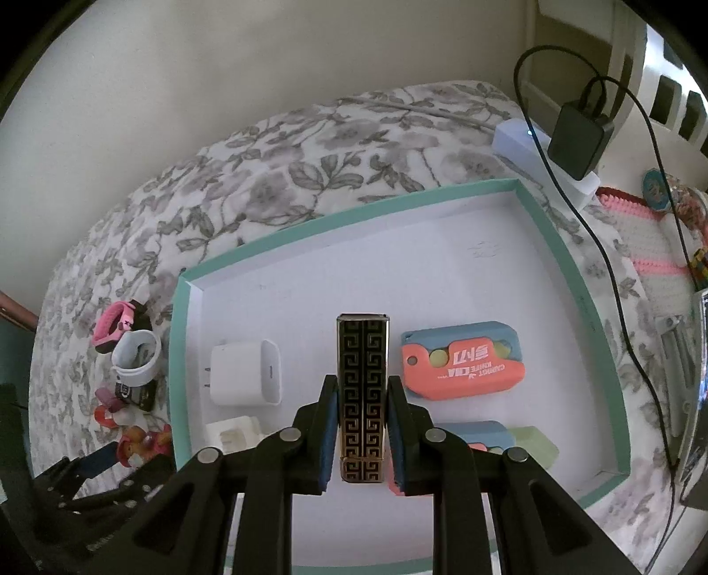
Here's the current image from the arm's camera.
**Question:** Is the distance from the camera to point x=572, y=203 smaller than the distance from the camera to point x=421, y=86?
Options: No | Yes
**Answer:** Yes

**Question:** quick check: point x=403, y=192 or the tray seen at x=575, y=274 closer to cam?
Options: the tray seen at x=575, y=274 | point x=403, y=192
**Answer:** the tray seen at x=575, y=274

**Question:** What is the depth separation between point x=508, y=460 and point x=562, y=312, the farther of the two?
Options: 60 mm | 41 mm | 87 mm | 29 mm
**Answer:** 87 mm

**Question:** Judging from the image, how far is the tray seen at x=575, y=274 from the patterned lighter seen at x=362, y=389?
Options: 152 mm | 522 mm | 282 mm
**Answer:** 152 mm

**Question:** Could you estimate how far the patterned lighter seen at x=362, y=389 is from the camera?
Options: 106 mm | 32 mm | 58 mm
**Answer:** 106 mm

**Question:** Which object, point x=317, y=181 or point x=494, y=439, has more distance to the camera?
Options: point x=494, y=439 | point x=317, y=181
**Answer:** point x=317, y=181

